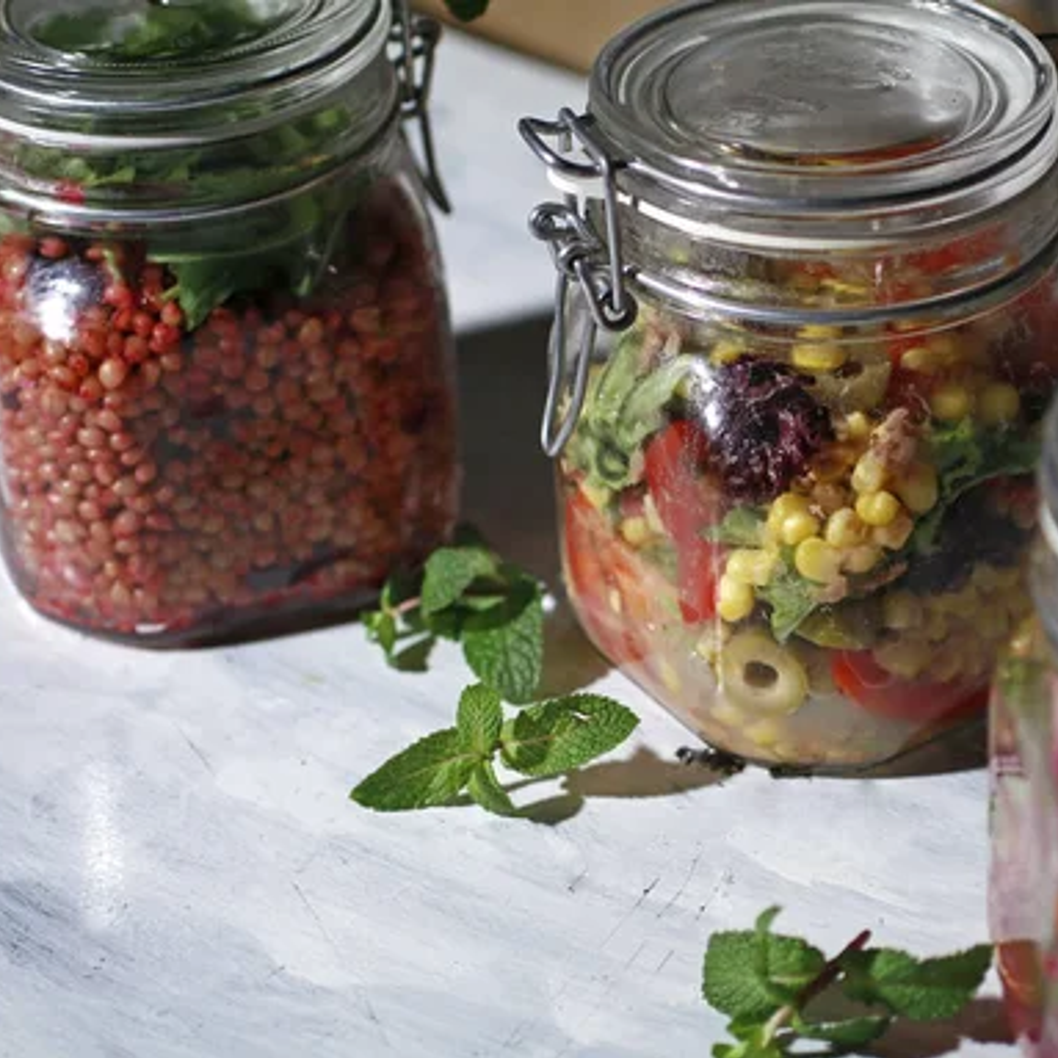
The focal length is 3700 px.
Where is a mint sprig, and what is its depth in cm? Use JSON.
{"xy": [824, 995], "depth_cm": 74.5}
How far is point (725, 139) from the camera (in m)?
0.77
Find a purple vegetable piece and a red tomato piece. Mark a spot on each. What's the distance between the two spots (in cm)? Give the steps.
Purple vegetable piece: at (758, 426), depth ≈ 75.6 cm
Red tomato piece: at (686, 517), depth ≈ 77.4 cm
Difference in the image plane ≈ 2.4 cm
Depth difference = 77.4 - 75.6 = 1.8 cm
Distance = √(difference in the image plane² + depth difference²) = √(2.4² + 1.8²) = 3.0 cm
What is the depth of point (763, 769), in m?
0.82
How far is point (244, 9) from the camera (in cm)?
82.7
